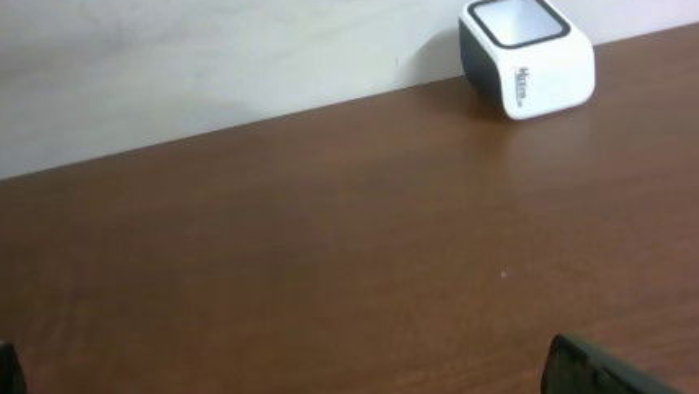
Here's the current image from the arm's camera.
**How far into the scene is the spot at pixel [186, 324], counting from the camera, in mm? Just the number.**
358

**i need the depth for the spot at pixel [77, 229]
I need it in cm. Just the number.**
48.6

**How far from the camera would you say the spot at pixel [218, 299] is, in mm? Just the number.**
375

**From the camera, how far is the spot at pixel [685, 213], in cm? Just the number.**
38.5

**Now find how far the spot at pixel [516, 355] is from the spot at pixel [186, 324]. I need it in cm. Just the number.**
21.0

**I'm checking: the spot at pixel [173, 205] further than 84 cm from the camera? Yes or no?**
No

